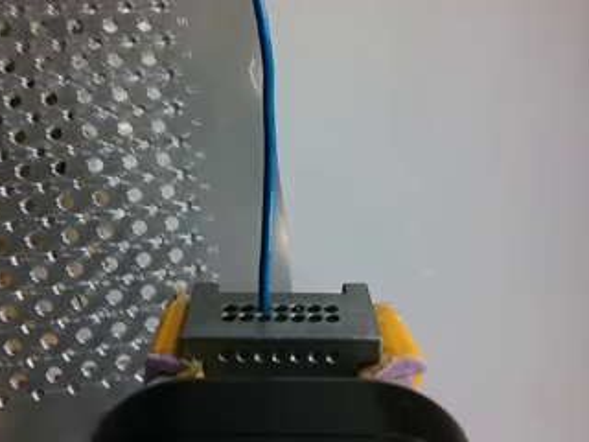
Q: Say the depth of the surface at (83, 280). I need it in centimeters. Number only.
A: 32.8
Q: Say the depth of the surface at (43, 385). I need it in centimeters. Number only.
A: 32.2
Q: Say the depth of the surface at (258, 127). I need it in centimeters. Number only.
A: 35.7
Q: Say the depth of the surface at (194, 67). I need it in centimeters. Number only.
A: 34.5
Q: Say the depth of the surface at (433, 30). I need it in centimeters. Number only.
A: 39.3
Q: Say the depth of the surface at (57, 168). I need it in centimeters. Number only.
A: 32.8
